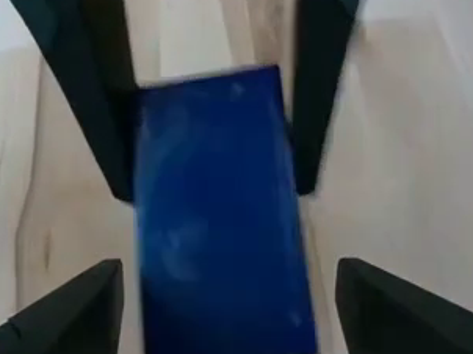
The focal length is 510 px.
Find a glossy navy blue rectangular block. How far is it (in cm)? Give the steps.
Location: (226, 301)
Opposite edges: (136, 230), (296, 211)
Apparent span = √((296 - 136)² + (230 - 211)²) = 161 px
Actual span ≈ 3.3 cm
Depth = focal length × actual span / apparent span = 510 × 3.3 / 161 = 10.5 cm
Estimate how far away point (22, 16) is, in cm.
10.1
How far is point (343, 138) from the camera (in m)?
0.210
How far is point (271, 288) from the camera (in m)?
0.097
